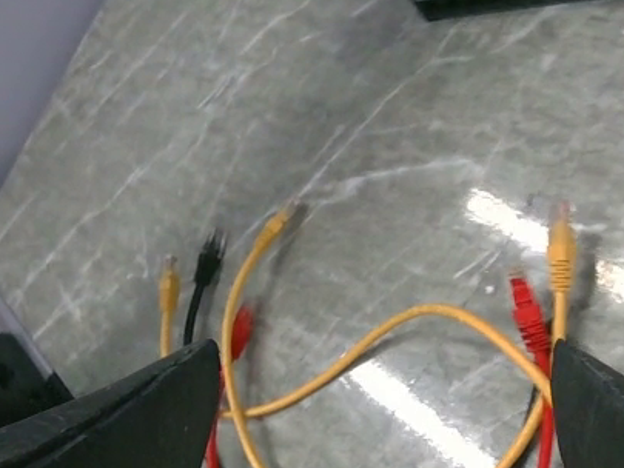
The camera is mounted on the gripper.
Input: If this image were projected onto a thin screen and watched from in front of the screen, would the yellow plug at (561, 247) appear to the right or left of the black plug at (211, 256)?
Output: Right
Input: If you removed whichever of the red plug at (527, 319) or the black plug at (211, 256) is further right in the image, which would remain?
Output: The black plug
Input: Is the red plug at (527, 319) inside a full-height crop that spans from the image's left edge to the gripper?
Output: No
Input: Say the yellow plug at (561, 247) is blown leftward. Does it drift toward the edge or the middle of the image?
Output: The middle
